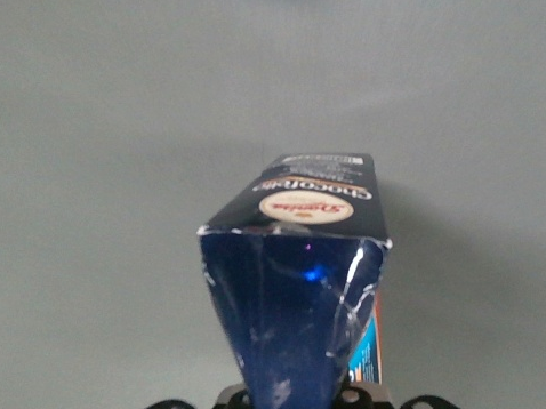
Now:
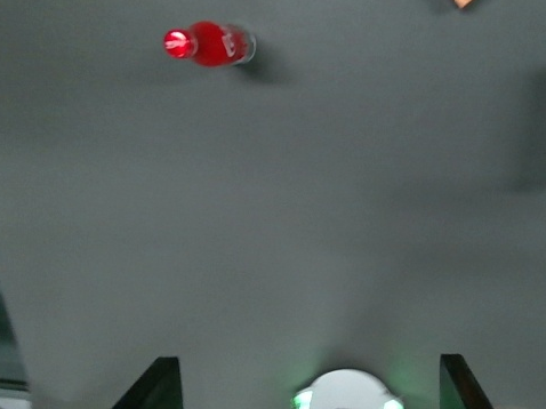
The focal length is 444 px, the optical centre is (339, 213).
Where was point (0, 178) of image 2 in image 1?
out of view
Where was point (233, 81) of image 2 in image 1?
hidden
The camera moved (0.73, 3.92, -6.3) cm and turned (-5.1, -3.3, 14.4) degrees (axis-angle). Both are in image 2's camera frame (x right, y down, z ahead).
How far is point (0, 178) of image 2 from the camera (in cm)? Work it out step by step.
Same point in image 1: out of view, so can't triangulate
Depth by eye ≈ 68.4 cm
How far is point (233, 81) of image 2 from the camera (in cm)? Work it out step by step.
Same point in image 1: hidden, so can't triangulate
Depth by eye ≈ 61.3 cm
